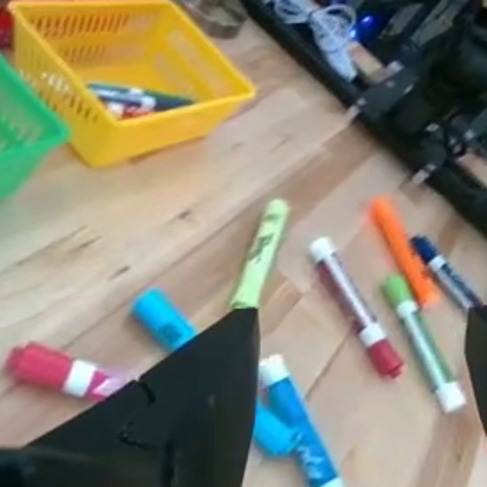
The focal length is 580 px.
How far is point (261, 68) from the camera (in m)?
0.62
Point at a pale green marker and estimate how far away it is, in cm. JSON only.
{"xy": [259, 264], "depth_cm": 40.3}
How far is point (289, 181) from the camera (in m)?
0.52
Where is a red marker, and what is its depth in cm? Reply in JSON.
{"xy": [40, 364], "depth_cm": 27.6}
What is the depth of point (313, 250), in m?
0.46
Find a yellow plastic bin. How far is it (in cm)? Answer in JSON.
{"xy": [127, 41], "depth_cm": 46.7}
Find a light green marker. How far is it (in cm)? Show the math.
Pixel: (396, 291)
Opposite edges: (389, 277), (456, 409)
Size in pixels = √((456 − 389)² + (409 − 277)²) = 148 px
Physical size ≈ 11.9 cm
Distance from the camera = focal length × physical size ÷ size in pixels = 580 × 11.9 ÷ 148 = 46.6 cm
